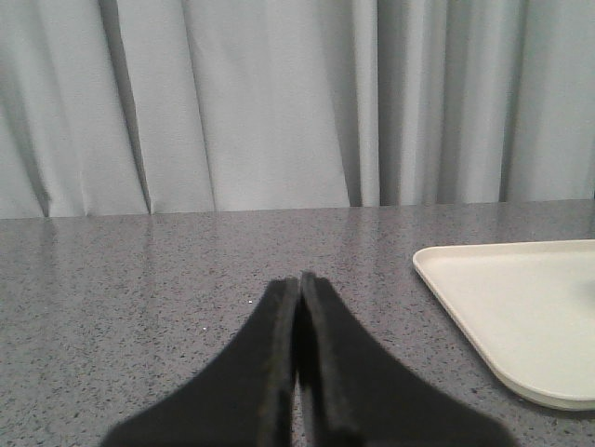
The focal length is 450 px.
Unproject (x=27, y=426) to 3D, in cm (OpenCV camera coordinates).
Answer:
(-14.5, 12.0, 24.5)

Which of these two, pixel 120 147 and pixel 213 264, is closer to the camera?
pixel 213 264

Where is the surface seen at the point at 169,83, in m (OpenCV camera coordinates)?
(-0.165, -0.153, 0.587)

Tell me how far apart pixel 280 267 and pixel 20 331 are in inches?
8.54

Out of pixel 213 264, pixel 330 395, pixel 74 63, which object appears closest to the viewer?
pixel 330 395

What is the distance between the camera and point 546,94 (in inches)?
24.90

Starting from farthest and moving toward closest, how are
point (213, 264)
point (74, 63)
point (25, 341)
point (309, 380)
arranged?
point (74, 63)
point (213, 264)
point (25, 341)
point (309, 380)

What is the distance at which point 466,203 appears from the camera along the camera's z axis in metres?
0.648

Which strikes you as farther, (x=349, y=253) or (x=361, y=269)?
(x=349, y=253)

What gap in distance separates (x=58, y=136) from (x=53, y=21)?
0.142 metres

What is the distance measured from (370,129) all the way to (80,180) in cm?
40.0

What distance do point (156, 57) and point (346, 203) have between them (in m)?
0.316

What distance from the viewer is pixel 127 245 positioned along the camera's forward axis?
20.24 inches

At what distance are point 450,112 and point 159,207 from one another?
16.94 inches

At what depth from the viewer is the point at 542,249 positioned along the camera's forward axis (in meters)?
0.443

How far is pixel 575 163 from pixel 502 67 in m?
0.174

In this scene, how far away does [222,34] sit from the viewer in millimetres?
588

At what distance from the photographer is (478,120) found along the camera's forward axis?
63.0 cm

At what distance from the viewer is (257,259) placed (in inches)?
18.36

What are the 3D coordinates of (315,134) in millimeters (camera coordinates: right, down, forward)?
(24, -93, 621)

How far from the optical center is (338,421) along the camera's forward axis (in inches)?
2.43

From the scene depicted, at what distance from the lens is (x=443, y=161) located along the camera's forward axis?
670 millimetres

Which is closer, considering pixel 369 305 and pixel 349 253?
pixel 369 305
